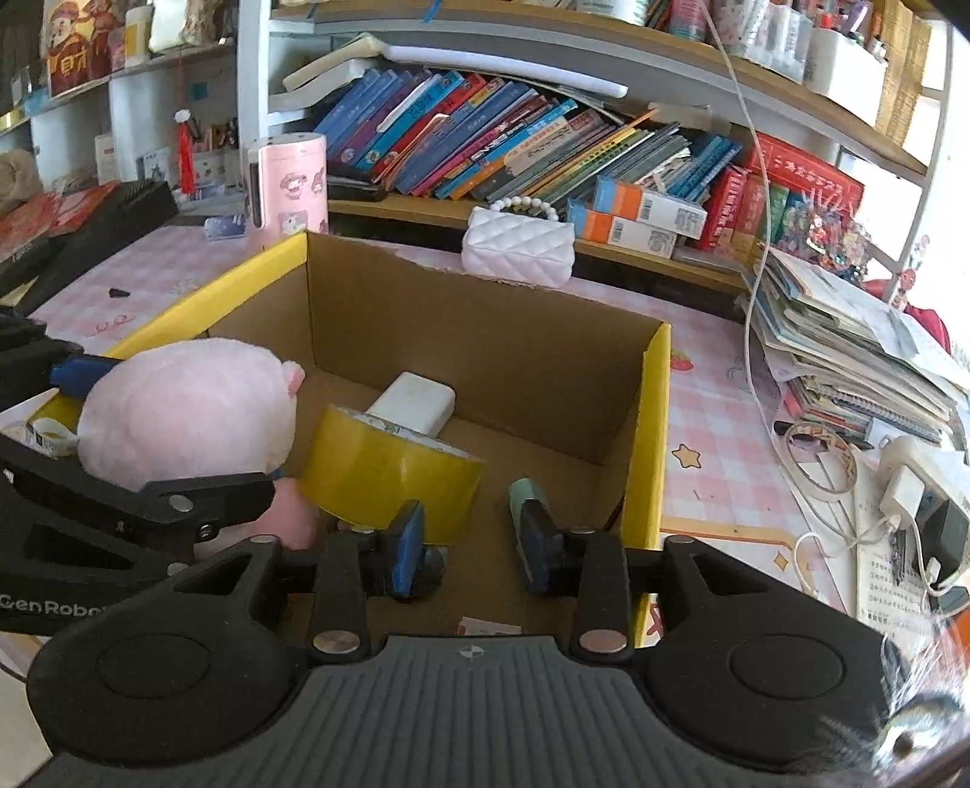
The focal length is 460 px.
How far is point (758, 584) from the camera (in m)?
0.064
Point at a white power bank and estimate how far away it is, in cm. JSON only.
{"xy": [416, 400], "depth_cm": 29.6}
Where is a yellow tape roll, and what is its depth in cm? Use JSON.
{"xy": [388, 473], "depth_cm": 18.1}
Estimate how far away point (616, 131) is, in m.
0.482
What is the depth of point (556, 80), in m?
0.456
